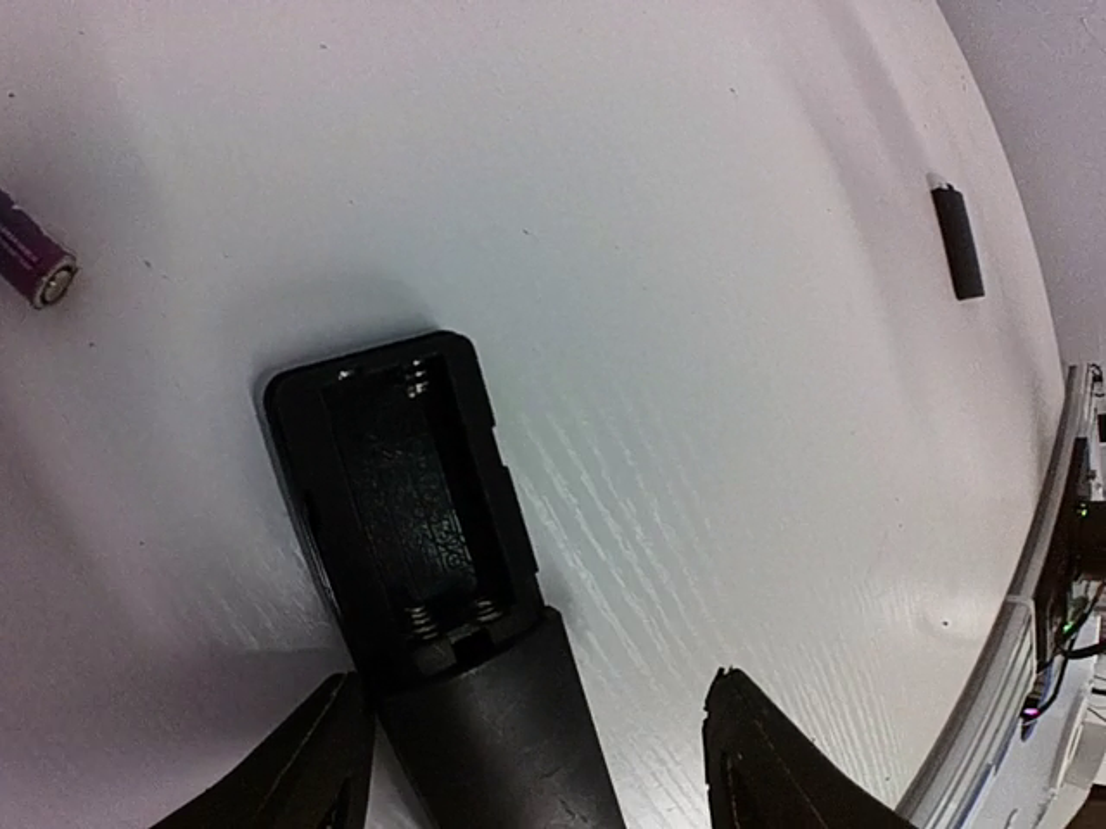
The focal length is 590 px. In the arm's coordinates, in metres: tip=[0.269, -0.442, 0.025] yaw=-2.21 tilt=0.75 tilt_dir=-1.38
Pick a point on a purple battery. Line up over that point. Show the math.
Purple battery: pixel (37, 266)
Where the gripper would land: (518, 697)
Error right in the picture: about -0.083 m
Error up in the picture: about 0.072 m
Picture right, in the arm's axes = (cos(yaw), sin(yaw)) = (cos(-2.21), sin(-2.21)) = (-0.597, -0.803)
Picture up, in the arm's axes = (-sin(yaw), cos(yaw)) = (0.803, -0.597)
Move = error right * picture right + error up * picture up = -0.083 * (-0.597, -0.803) + 0.072 * (0.803, -0.597) = (0.107, 0.024) m
Goal = tip + move = (0.269, -0.442) + (0.107, 0.024) = (0.376, -0.418) m
Distance to move = sqrt(0.107^2 + 0.024^2) = 0.110 m
Lined up already (within 0.02 m)? 0.110 >= 0.02, so no
